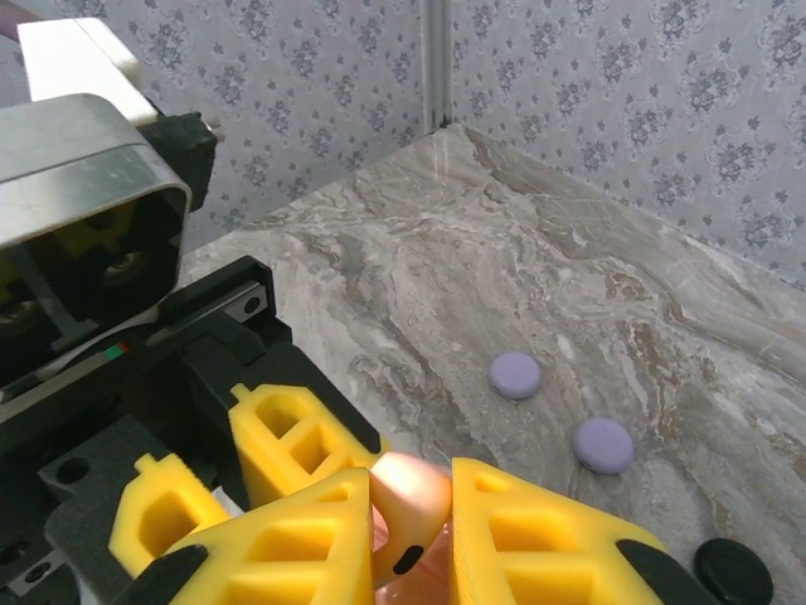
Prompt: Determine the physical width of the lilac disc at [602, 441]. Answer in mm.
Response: Probably around 49mm.

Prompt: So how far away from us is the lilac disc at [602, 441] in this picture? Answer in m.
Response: It's about 0.423m away.

